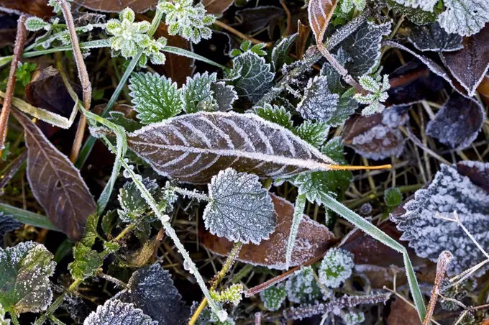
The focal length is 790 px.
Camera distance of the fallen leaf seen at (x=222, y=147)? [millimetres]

The distance from the camera to the fallen leaf seen at (x=222, y=147) is 304 millimetres.

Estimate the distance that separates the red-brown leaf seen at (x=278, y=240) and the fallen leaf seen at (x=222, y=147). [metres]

distance from the red-brown leaf seen at (x=278, y=240) to the fallen leaf seen at (x=222, y=147) is roughly 0.049 metres

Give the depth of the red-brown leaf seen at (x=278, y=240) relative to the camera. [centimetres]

The distance from the camera to the red-brown leaf seen at (x=278, y=240) is 32.4 centimetres.

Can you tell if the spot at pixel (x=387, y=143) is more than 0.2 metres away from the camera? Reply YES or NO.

YES

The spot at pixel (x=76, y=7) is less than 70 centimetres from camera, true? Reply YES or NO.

YES

